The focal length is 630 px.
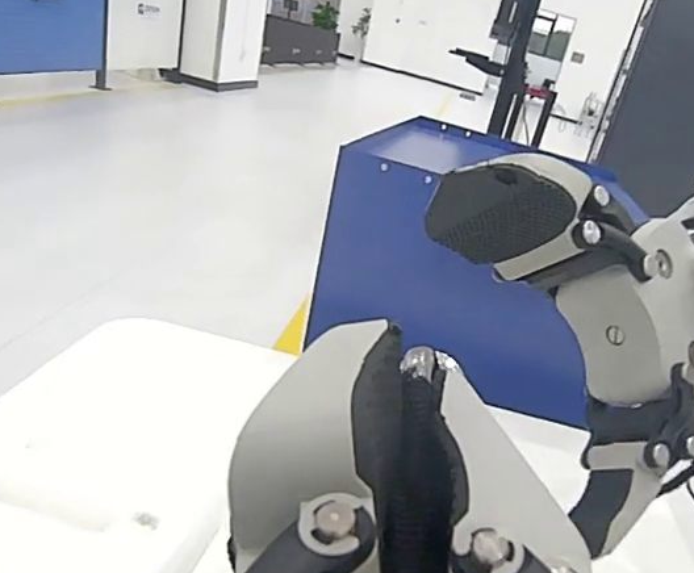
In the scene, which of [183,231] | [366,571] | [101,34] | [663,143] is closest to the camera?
[366,571]

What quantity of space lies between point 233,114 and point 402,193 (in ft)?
17.052

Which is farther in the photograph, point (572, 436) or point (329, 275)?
point (329, 275)

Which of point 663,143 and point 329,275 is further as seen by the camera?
point 663,143

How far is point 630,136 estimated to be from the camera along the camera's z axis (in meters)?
3.782

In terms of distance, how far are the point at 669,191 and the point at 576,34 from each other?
3.387 m

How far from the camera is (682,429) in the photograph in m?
0.227

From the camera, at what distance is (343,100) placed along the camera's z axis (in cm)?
679.1

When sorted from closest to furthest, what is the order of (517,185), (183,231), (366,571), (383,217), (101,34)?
(366,571) < (517,185) < (383,217) < (183,231) < (101,34)

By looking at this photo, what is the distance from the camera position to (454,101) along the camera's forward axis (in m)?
7.034

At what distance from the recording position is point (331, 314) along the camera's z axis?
754 millimetres

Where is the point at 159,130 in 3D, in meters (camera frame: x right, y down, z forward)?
(-1.220, -1.007, 4.474)

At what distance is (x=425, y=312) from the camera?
723mm

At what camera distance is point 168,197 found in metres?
3.159

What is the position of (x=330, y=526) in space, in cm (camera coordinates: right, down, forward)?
(-0.3, 3.3, 8.4)

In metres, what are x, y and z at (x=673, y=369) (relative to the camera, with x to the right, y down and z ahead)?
(0.122, 0.030, 0.222)

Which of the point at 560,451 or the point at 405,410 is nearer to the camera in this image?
the point at 405,410

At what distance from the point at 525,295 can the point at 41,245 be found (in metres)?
2.104

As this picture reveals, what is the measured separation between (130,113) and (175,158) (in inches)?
45.84

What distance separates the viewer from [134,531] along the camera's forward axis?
368 millimetres

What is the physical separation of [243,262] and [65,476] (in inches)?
87.93

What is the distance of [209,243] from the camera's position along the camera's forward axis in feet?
8.939

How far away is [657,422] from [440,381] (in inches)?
5.55
